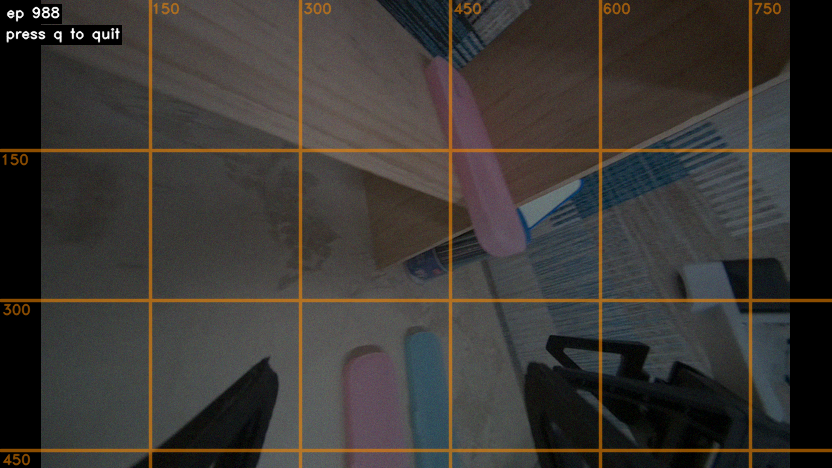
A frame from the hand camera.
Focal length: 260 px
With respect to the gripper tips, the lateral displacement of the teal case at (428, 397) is 3.8 cm to the right.
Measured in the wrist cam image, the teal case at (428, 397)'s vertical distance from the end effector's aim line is 30.0 cm down.
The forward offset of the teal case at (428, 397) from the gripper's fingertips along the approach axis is 17.8 cm.
